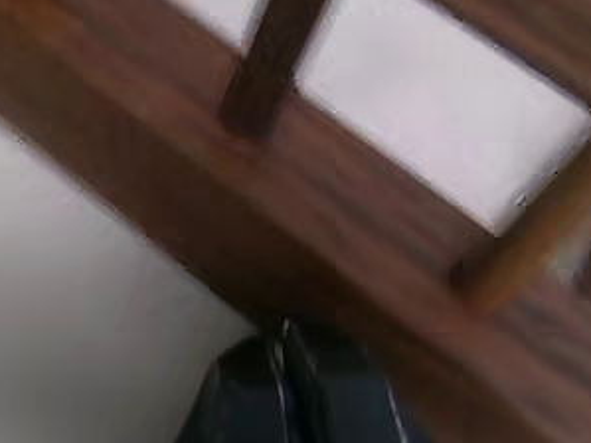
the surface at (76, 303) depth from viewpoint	102 mm
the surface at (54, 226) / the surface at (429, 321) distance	53 mm
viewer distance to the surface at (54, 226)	108 mm
